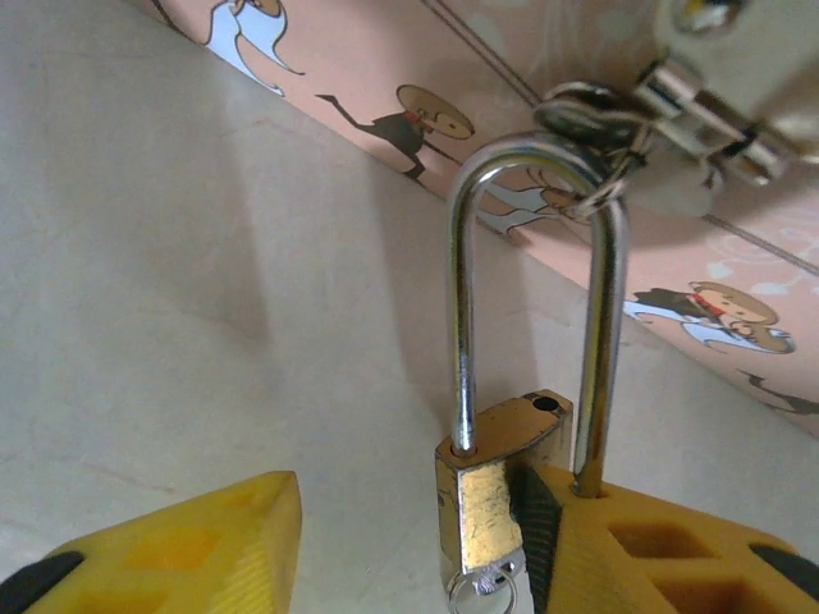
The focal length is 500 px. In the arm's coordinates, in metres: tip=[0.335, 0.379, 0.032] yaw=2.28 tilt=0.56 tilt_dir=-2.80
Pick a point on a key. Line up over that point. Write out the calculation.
Key: at (484, 591)
Going straight down, the gripper lands at: (395, 476)
Error right in the image ≈ 0.017 m
Error up in the image ≈ -0.023 m
Image right, in the arm's axes = (cos(yaw), sin(yaw)) = (cos(2.28), sin(2.28)) = (-0.651, 0.759)
Image up, in the arm's axes = (-sin(yaw), cos(yaw)) = (-0.759, -0.651)
Move = error right × image right + error up × image up = 0.017 × (-0.651, 0.759) + (-0.023) × (-0.759, -0.651) = (0.006, 0.028) m
Goal = tip + move = (0.335, 0.379) + (0.006, 0.028) = (0.341, 0.407) m
Length of the move = √(0.006² + 0.028²) = 0.029 m
Lined up before moving (within 0.02 m)? 0.029 ≥ 0.02, so no
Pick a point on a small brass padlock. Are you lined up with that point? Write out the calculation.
Small brass padlock: at (493, 493)
Going straight down, the gripper lands at: (395, 476)
Error right in the image ≈ 0.016 m
Error up in the image ≈ 0.001 m
Image right, in the arm's axes = (cos(yaw), sin(yaw)) = (cos(2.28), sin(2.28)) = (-0.651, 0.759)
Image up, in the arm's axes = (-sin(yaw), cos(yaw)) = (-0.759, -0.651)
Move = error right × image right + error up × image up = 0.016 × (-0.651, 0.759) + 0.001 × (-0.759, -0.651) = (-0.011, 0.011) m
Goal = tip + move = (0.335, 0.379) + (-0.011, 0.011) = (0.324, 0.390) m
Length of the move = √((-0.011)² + 0.011²) = 0.016 m
Lined up (within 0.02 m)? 0.016 < 0.02, so yes
